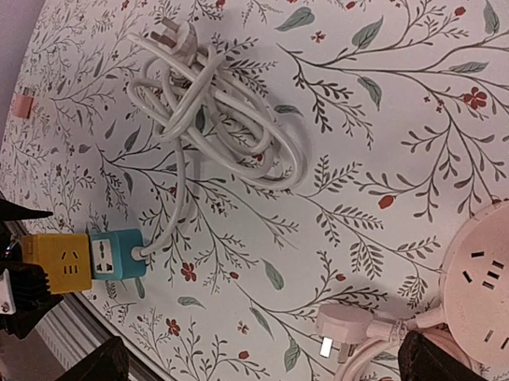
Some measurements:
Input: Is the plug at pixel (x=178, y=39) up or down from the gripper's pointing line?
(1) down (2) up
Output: 2
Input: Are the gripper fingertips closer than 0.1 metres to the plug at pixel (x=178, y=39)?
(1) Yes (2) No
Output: 2
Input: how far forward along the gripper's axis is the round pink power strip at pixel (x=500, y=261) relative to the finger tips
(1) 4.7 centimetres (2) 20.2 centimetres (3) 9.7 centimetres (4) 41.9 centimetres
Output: 1
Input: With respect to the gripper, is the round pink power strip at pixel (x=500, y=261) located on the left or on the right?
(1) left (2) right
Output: 2
